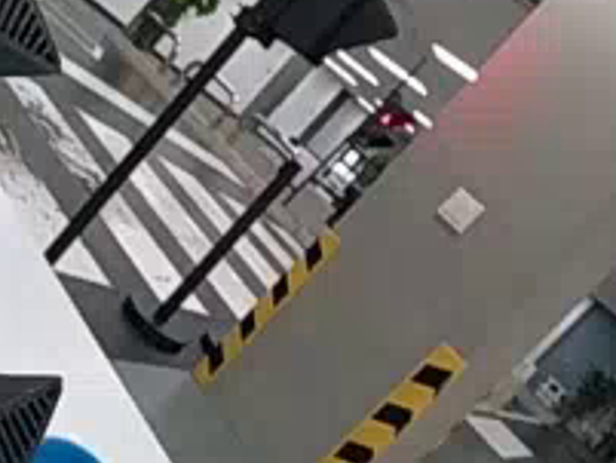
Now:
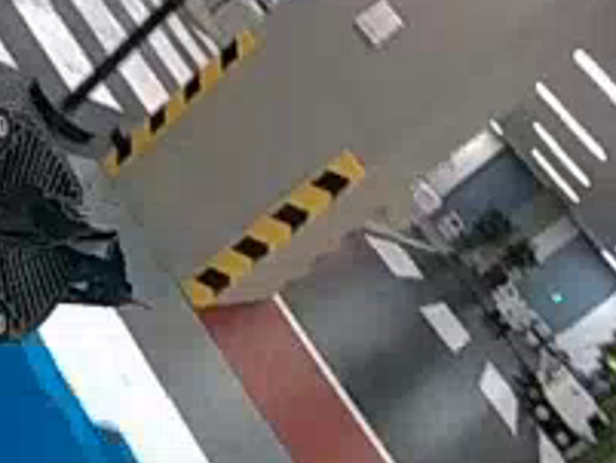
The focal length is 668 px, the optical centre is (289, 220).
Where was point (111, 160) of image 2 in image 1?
[203, 370]
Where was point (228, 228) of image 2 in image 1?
[328, 435]
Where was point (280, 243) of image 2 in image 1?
[385, 446]
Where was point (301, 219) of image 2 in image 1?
[405, 418]
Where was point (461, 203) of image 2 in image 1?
[557, 366]
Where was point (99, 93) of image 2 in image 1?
[189, 302]
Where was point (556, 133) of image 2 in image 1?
out of view
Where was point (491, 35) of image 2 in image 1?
[578, 212]
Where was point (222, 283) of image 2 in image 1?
out of view
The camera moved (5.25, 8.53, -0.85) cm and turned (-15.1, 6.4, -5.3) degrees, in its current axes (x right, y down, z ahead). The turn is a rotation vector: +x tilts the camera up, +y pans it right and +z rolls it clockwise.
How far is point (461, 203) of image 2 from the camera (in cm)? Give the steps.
Same point in image 1: (557, 366)
Lens distortion: small
Without the rotation = (557, 366) rotated by (15.1, -6.4, 5.3) degrees = (462, 205)
Disparity in y = 205 − 203 = 2 px, too small to triangulate
Depth by eye ≈ 1050.4 cm
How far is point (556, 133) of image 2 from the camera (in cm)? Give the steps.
Same point in image 1: out of view, so can't triangulate
Depth by eye ≈ 853.0 cm
